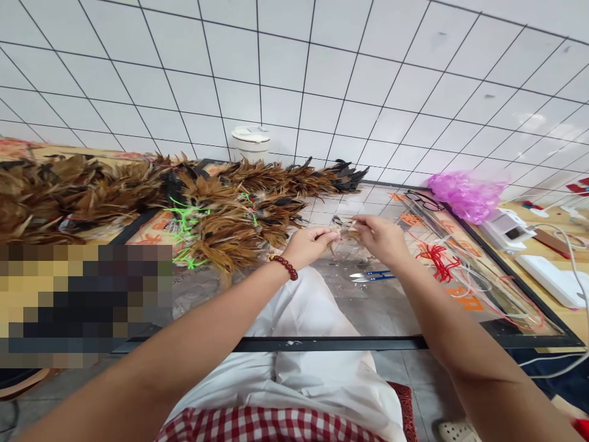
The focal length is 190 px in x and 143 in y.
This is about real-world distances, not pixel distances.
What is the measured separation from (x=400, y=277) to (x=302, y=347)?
0.188m

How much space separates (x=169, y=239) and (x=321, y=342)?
0.344 meters

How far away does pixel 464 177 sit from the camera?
0.594 metres

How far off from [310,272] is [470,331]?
316 mm

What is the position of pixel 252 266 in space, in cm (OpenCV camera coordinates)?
(-7.1, 10.6, 35.1)

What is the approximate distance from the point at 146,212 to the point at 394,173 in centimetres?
77.6

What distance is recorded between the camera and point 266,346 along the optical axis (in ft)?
0.829

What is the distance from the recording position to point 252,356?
37.9 cm

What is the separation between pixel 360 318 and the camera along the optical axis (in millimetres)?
1029

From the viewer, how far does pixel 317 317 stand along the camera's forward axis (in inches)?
15.09

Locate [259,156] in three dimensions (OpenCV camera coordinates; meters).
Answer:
(-0.085, -0.220, 0.516)

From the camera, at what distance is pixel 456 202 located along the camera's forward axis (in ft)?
1.736

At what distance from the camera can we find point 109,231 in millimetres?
405

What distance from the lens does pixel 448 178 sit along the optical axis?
0.606 meters

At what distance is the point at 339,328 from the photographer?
0.370 meters

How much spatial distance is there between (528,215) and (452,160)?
18.83 inches

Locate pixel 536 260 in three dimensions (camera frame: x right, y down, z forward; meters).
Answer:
(0.597, 0.128, 0.403)
